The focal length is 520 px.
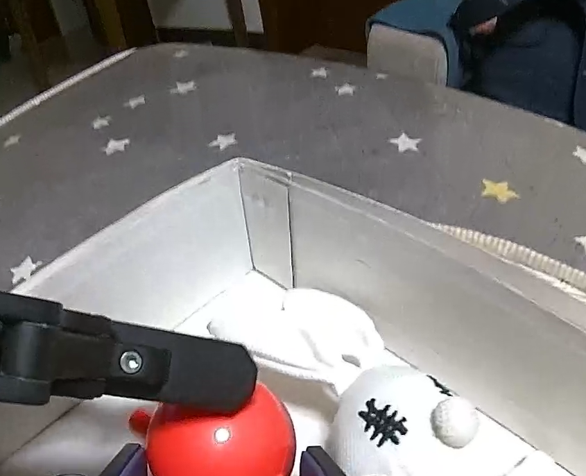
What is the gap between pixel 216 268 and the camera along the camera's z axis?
10.06 inches

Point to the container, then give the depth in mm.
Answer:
[265,218], 244 mm

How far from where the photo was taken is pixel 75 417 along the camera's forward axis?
0.210m

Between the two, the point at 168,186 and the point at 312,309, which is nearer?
the point at 312,309

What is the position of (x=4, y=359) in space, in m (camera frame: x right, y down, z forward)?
(-0.051, 0.020, 0.079)

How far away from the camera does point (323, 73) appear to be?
50.5cm

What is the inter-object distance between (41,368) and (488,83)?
3.877ft

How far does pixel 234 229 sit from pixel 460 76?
1.017 meters

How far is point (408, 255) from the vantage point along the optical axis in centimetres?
19.4

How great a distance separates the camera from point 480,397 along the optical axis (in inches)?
7.60

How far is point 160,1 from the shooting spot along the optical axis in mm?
2653

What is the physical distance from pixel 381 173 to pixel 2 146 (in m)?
0.387

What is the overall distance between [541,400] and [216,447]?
0.124m

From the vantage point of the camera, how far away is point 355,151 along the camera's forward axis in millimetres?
374

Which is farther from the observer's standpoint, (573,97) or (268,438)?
(573,97)

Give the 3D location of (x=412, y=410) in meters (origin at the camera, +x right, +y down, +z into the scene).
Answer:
(0.038, 0.052, 0.150)

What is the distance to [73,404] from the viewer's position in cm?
21.3

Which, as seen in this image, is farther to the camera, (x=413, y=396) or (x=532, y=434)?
(x=532, y=434)
